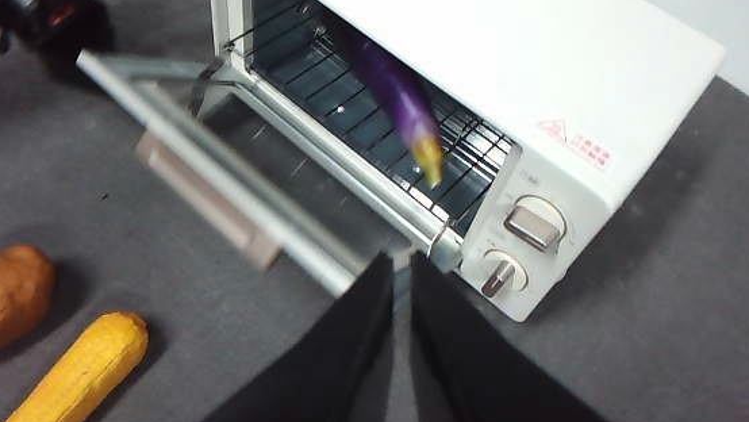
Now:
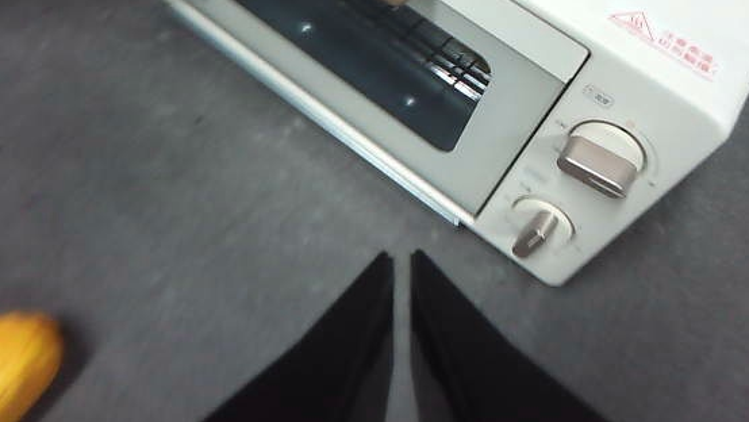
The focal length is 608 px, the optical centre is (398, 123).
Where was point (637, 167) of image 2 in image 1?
[560, 231]
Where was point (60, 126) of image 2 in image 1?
[153, 177]
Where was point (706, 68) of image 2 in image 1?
[603, 162]
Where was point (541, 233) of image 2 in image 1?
[500, 277]
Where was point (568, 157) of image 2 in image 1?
[511, 220]
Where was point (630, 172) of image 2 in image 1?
[555, 234]
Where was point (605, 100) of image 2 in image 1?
[534, 181]
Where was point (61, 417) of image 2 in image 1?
[143, 391]
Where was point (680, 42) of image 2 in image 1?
[587, 143]
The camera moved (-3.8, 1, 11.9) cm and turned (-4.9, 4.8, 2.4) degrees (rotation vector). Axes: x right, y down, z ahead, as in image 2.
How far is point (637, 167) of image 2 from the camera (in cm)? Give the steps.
Same point in image 1: (560, 231)
Lens distortion: small
Corrected for the turn = (560, 231) rotated by (4.9, -4.8, -2.4) degrees = (508, 171)
Shift in x = 508 - 637 = -129 px
Pixels from centre = 508 - 398 = 110 px
Depth = (focal length × move right - pixels from centre × move ahead) / shift = (608 × (-3.8) - 110 × 11.9) / (-129) = (-2310.4 - 1309) / (-129) = -3619.4 / (-129) = 28.1 cm
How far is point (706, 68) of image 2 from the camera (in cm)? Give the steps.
Same point in image 1: (603, 162)
Lens distortion: small
Corrected for the turn = (603, 162) rotated by (4.9, -4.8, -2.4) degrees = (548, 102)
Shift in x = 548 - 706 = -158 px
Pixels from centre = 548 - 398 = 150 px
Depth = (focal length × move right - pixels from centre × move ahead) / shift = (608 × (-3.8) - 150 × 11.9) / (-158) = (-2310.4 - 1785) / (-158) = -4095.4 / (-158) = 25.9 cm
